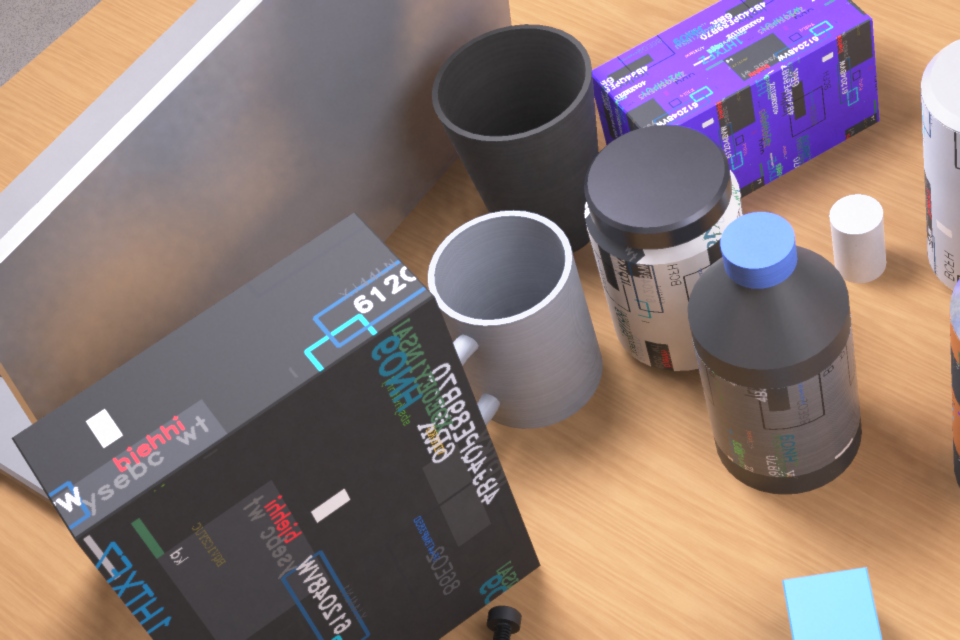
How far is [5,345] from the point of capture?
2.323 feet

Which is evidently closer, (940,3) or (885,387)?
(885,387)

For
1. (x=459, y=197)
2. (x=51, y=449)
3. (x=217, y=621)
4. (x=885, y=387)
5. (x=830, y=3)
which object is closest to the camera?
(x=51, y=449)

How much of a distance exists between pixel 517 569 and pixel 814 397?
157 millimetres

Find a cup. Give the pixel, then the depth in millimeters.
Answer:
(518, 100), 900 millimeters

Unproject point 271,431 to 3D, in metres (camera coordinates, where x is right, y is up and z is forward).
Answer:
(-0.077, -0.041, 0.635)

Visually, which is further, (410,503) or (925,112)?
(925,112)

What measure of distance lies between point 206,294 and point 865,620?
336 millimetres

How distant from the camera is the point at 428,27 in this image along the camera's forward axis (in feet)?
2.866

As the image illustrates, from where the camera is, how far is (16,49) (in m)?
2.567

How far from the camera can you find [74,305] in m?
0.734

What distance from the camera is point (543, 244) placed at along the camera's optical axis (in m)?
0.828

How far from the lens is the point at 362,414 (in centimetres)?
65.9

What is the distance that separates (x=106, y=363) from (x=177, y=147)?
105 mm

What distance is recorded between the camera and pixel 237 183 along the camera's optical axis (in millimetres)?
795

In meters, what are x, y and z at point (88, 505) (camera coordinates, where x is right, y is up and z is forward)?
(-0.140, -0.066, 0.617)

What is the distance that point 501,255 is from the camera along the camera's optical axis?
842mm

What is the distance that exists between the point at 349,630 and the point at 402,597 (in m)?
0.027

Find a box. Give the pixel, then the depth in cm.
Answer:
(751, 82), 85.0 cm
